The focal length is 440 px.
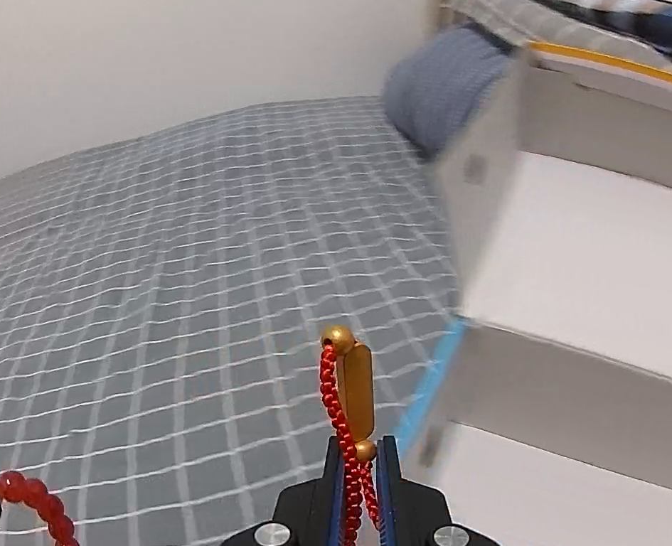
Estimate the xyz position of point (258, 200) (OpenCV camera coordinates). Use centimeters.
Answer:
(-13.9, -13.2, 77.7)

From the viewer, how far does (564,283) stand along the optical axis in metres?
0.29

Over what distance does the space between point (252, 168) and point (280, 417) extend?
634 millimetres

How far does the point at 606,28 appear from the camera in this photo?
47.1cm

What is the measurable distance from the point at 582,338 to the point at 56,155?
48.95 inches

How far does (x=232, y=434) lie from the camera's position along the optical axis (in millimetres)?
356

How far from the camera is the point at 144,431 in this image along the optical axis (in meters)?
0.36

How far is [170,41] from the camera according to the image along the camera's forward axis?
3.107ft

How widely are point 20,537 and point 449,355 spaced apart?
39.1 centimetres

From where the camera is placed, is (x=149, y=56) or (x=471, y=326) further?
(x=149, y=56)

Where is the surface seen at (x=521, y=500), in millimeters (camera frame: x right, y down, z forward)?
(143, 171, 281)

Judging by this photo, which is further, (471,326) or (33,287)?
(33,287)

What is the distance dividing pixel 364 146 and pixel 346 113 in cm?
17.2

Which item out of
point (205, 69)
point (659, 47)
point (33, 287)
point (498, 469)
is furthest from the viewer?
point (205, 69)

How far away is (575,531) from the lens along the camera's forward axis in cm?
25.0

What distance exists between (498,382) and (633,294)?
0.12 metres

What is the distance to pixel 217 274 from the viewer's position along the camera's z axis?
1.949 feet

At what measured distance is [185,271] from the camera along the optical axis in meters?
0.60

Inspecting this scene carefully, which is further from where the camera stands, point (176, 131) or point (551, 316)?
point (176, 131)

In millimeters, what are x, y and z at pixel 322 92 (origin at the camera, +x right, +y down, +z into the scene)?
(-42, -490, 1111)

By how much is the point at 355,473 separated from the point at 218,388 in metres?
0.33

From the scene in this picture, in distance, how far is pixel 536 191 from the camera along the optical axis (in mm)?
359

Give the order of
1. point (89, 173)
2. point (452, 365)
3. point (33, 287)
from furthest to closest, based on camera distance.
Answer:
point (89, 173) → point (33, 287) → point (452, 365)
